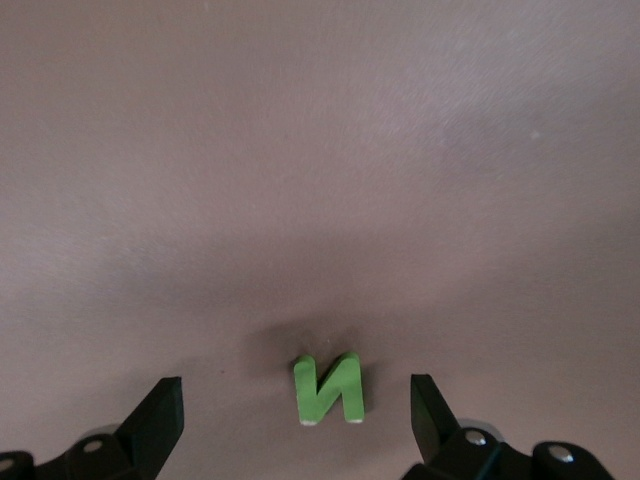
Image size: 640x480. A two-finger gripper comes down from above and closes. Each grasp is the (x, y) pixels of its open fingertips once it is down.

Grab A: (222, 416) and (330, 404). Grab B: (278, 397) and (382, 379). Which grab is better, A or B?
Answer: B

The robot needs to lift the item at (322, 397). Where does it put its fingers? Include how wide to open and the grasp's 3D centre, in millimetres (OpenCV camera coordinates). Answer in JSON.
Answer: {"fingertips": [[273, 389], [386, 380]], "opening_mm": 52, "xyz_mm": [3, 66, 177]}

